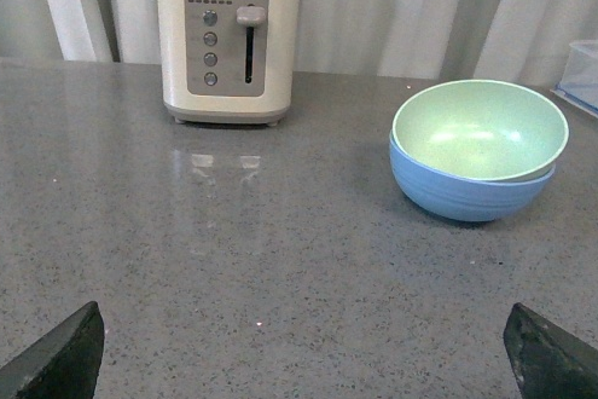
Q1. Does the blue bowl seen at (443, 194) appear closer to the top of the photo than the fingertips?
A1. yes

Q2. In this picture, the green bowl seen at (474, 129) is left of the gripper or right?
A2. right

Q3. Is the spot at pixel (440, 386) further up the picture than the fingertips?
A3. no

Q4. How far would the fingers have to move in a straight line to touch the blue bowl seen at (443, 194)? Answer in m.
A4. 0.306 m

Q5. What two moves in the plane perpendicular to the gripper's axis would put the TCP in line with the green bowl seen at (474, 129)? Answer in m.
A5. right by 0.199 m; down by 0.085 m

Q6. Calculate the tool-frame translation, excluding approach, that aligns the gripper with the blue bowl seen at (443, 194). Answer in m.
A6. right by 0.138 m; down by 0.100 m

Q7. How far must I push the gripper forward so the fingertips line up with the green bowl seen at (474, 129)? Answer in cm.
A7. 35.7 cm

